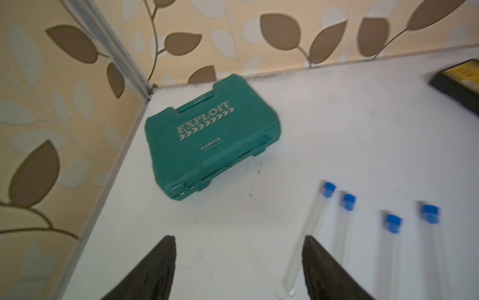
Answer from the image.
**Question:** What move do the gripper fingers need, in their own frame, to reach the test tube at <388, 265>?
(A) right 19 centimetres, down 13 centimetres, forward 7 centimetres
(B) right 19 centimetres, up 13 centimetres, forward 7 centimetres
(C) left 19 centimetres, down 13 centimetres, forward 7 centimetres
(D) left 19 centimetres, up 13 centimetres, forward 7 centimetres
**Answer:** A

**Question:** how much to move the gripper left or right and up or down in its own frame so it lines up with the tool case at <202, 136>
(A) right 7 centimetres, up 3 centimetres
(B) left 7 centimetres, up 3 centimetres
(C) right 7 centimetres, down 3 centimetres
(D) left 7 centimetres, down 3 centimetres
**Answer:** D

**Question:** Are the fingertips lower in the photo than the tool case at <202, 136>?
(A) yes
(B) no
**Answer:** A

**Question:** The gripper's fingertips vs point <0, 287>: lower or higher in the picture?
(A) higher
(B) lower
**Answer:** A

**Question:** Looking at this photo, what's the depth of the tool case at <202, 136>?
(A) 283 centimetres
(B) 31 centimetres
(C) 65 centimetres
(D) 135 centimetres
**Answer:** B

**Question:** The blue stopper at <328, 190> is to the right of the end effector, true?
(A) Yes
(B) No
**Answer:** A

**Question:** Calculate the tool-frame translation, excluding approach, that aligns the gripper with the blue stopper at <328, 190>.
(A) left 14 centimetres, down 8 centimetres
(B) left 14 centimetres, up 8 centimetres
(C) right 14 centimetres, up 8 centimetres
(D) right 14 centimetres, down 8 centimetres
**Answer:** D

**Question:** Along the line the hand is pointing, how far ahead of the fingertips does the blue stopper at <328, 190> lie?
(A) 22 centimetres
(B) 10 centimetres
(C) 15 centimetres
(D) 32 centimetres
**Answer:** C

